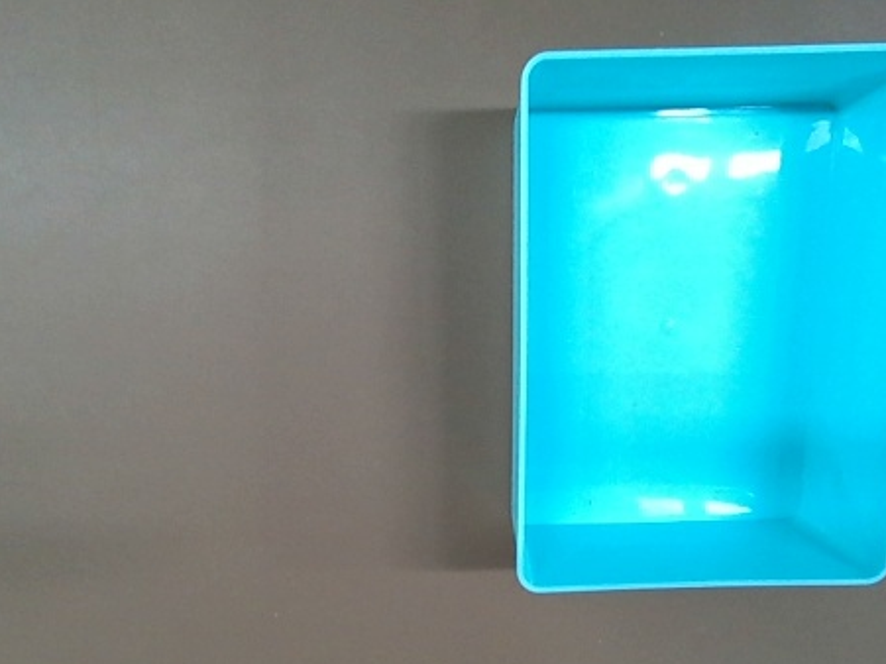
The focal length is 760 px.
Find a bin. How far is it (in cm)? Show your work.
Position in the image: (867, 321)
Edge pixels: (734, 50), (734, 586)
Size in pixels = 586 - 50 = 536 px
Actual size ~ 32.1 cm
Depth = focal length * actual size / size in pixels = 760 * 32.1 / 536 = 45.5 cm
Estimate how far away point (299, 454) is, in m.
0.571
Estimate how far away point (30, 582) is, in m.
0.594
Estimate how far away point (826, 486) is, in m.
0.547
